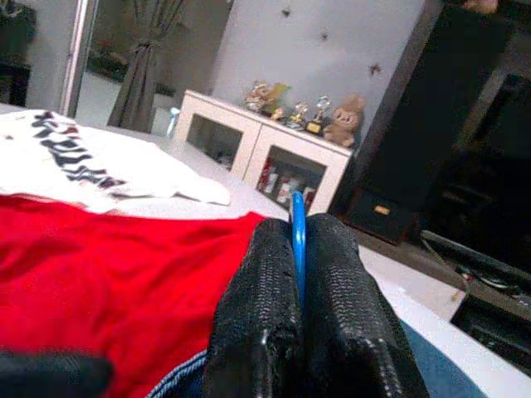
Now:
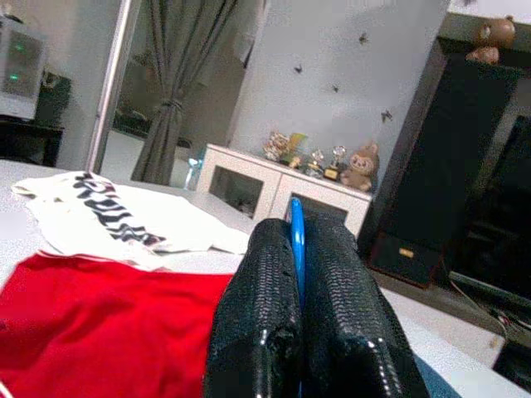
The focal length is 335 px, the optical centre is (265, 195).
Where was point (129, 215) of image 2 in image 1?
[90, 157]
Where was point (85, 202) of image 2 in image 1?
[42, 142]
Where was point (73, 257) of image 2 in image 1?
[14, 196]
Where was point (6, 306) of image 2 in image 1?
out of view
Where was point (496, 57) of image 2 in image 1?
[494, 6]
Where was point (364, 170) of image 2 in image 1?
[348, 125]
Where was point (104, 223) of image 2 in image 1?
[61, 164]
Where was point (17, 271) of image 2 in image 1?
out of view
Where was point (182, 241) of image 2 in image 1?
[144, 186]
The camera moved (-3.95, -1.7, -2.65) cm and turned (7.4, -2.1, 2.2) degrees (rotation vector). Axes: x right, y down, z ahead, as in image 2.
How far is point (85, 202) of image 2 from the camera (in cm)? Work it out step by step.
In image 1: (42, 142)
Lens distortion: small
With the camera's turn undone = (42, 142) rotated by (-7.4, 2.1, -2.2) degrees = (60, 194)
Parallax in x = 60 - 85 = -25 px
Pixels from centre = 60 - 265 = -205 px
Depth = (focal length * move right - pixels from centre * move ahead) / parallax = (335 * (-3.95) - (-205) * (-2.65)) / (-25) = (-1323.25 - 543.25) / (-25) = -1866.5 / (-25) = 74.7 cm
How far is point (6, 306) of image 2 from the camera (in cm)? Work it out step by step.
In image 1: out of view, so can't triangulate
Depth ~ 35.0 cm
